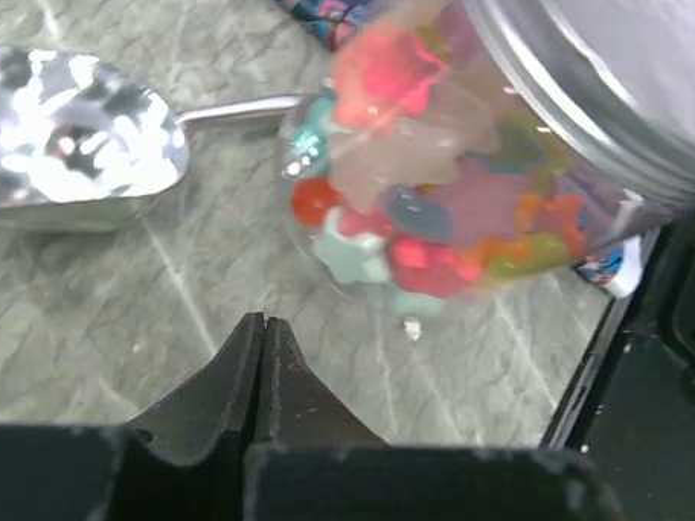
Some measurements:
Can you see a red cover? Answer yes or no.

no

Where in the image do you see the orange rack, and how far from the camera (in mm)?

I can't tell, because I don't see any orange rack.

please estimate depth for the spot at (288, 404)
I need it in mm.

89 millimetres

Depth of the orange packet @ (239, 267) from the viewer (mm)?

No orange packet in view, so I can't say.

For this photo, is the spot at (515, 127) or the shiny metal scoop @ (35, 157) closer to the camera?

the spot at (515, 127)

